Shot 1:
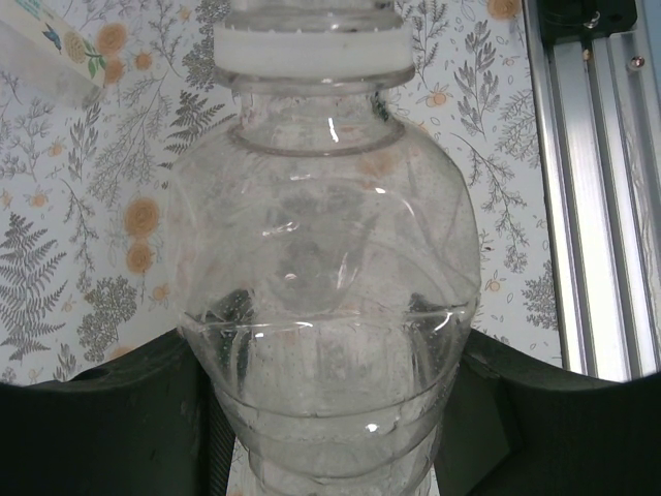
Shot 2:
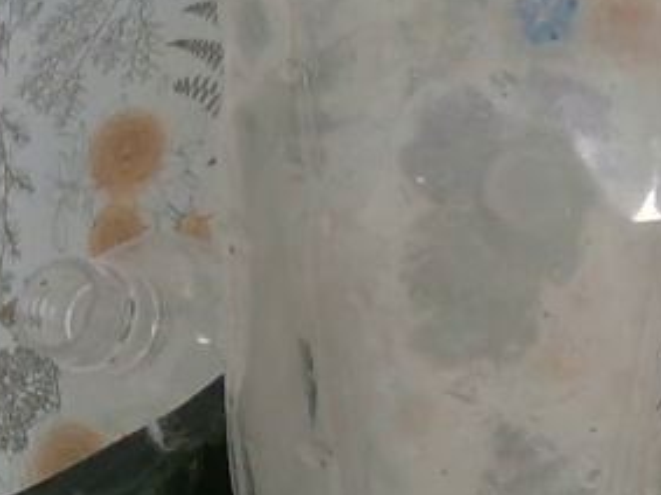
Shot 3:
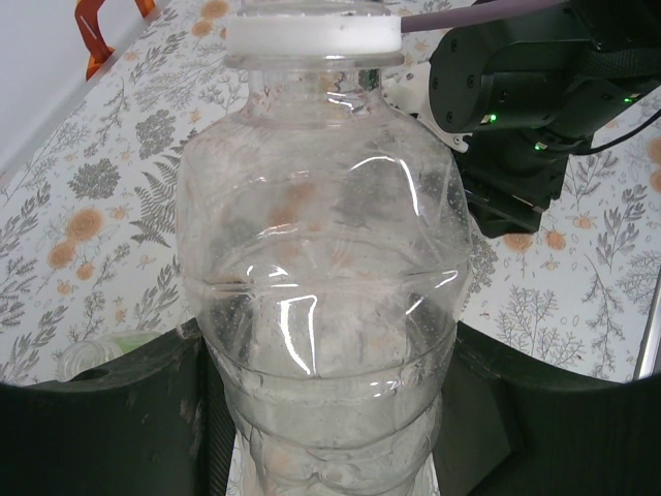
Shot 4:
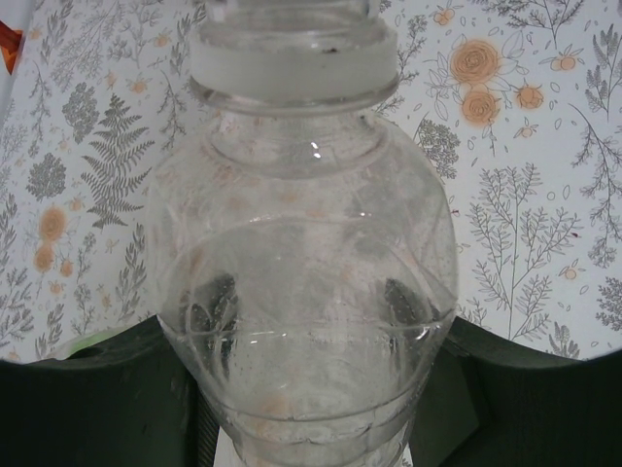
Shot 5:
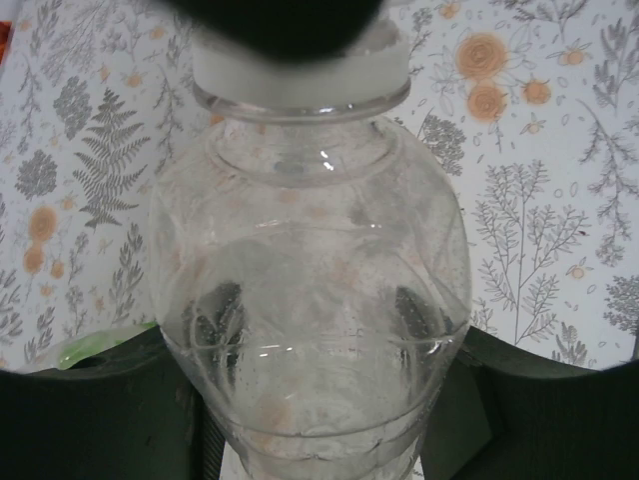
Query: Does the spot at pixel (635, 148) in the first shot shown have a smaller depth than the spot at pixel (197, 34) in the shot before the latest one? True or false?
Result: true
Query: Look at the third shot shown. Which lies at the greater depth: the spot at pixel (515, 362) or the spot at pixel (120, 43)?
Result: spot at pixel (120, 43)
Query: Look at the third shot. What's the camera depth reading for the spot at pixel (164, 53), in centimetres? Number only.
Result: 55.5
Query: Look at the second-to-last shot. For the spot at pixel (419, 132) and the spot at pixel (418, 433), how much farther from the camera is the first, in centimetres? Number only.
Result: 23.1
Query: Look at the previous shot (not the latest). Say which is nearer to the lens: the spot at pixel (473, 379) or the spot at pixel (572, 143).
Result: spot at pixel (473, 379)
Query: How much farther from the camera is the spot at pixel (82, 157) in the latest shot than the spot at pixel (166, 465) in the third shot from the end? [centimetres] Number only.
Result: 35.8
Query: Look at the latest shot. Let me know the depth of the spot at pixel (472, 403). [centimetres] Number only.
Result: 7.2
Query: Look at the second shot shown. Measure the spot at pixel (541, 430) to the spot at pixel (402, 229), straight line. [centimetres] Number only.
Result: 2.1
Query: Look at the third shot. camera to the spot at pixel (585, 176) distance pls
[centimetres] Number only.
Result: 44.2
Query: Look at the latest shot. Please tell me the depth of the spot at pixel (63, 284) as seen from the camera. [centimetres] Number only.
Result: 42.6
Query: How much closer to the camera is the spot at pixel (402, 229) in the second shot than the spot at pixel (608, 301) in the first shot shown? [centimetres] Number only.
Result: 23.5
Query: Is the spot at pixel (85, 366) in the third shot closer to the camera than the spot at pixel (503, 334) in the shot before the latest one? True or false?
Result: true
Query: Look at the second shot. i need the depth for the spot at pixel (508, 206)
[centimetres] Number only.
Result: 6.8
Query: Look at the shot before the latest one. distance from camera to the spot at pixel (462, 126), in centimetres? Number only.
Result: 32.6
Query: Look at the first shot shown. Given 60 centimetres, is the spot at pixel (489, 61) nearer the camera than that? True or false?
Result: true
